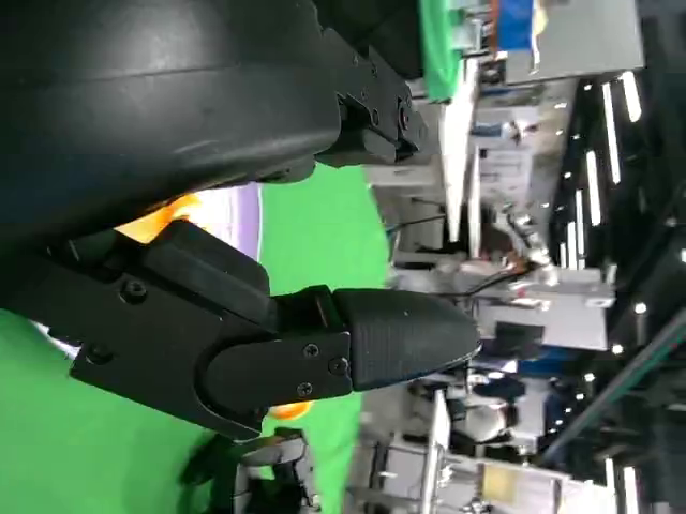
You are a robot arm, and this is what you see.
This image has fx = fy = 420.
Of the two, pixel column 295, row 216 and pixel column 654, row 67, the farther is pixel column 654, row 67.
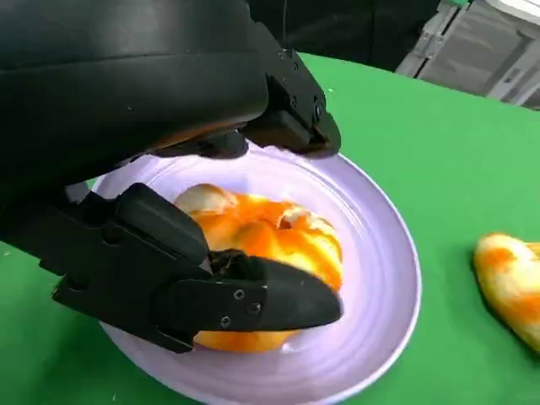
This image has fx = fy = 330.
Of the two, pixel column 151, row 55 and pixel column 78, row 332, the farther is pixel column 78, row 332.
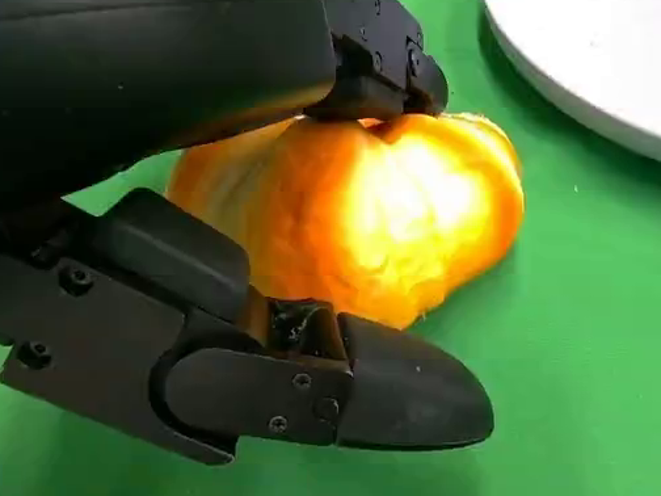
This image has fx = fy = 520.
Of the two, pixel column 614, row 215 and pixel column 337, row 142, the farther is pixel column 614, row 215.
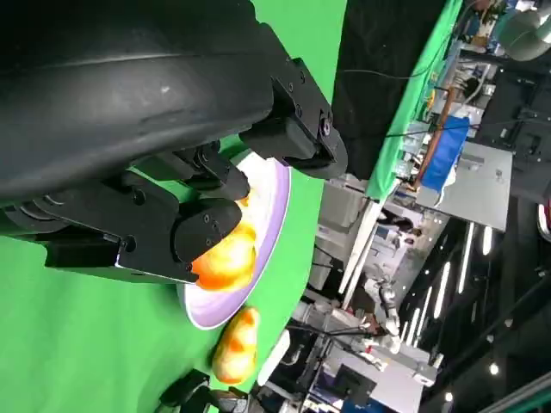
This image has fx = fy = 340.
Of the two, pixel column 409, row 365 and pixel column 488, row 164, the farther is pixel column 409, row 365.
